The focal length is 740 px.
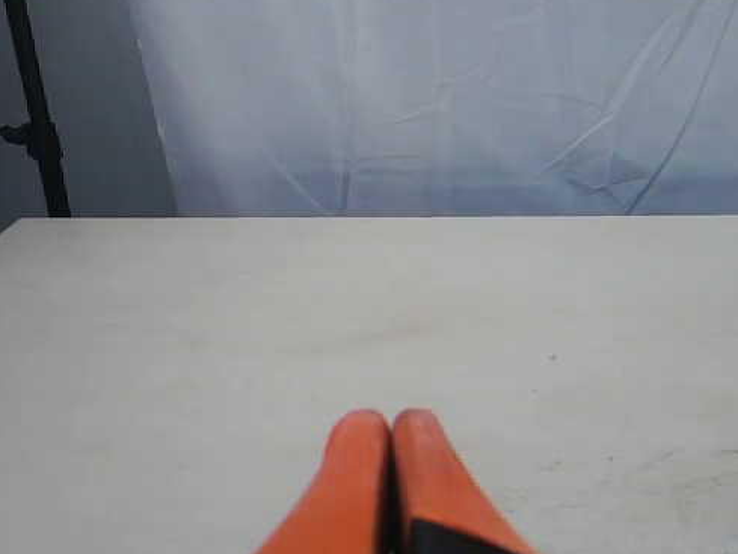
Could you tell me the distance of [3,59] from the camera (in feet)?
2.511

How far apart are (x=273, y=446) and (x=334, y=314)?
0.143 meters

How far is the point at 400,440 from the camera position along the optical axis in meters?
0.104

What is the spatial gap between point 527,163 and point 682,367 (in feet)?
1.010

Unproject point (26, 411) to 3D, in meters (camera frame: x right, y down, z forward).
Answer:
(-0.205, 0.080, 0.453)

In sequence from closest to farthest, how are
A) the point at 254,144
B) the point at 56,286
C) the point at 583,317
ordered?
1. the point at 583,317
2. the point at 56,286
3. the point at 254,144

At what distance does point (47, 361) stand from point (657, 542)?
38.5 centimetres

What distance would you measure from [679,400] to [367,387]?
0.183 meters

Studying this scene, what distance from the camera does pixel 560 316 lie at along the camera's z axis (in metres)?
0.520

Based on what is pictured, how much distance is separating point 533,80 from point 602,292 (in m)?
0.234

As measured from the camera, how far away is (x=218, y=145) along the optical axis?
75.4cm

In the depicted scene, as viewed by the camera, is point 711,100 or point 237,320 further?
point 711,100

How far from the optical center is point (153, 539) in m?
0.360

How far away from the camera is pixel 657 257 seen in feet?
1.945

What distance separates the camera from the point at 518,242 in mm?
628

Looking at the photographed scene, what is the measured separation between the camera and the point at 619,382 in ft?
1.479

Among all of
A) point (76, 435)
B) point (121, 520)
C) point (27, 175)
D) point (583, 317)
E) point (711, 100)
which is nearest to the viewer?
point (121, 520)

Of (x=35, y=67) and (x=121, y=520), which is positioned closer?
(x=121, y=520)

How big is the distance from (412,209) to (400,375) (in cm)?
31.5

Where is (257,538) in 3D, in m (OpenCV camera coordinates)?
(-0.053, 0.124, 0.356)

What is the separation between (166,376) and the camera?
1.568ft

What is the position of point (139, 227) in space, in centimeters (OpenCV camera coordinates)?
(-21.2, -4.6, 69.2)

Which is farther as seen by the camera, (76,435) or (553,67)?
(553,67)
